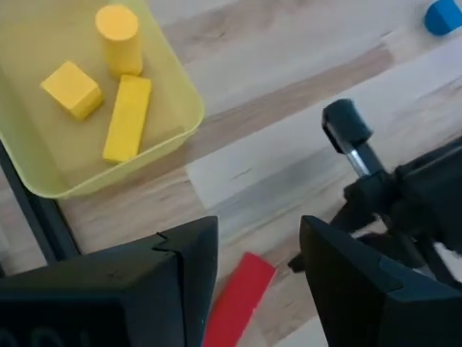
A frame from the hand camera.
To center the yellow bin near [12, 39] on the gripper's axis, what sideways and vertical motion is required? left by 19.8 centimeters and up by 7.6 centimeters
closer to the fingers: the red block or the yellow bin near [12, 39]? the red block
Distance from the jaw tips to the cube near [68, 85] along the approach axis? 15.1 centimeters
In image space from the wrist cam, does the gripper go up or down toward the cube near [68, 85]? up
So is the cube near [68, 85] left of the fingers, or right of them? left
